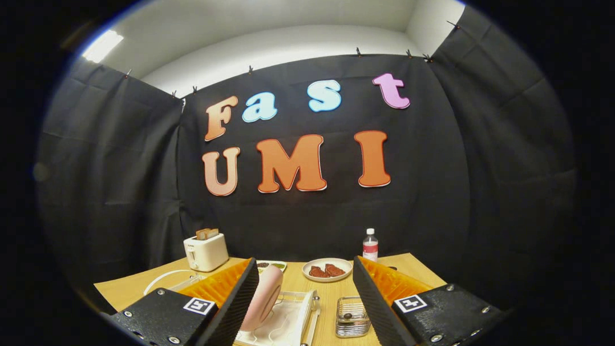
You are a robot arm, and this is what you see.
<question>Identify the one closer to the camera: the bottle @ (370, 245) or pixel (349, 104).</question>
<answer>bottle @ (370, 245)</answer>
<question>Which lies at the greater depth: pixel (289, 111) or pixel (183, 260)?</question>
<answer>pixel (289, 111)</answer>
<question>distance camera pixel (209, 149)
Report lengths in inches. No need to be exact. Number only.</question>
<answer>40</answer>
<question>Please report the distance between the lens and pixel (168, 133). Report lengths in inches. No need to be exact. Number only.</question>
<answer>39</answer>
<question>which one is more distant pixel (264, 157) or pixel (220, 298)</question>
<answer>pixel (264, 157)</answer>
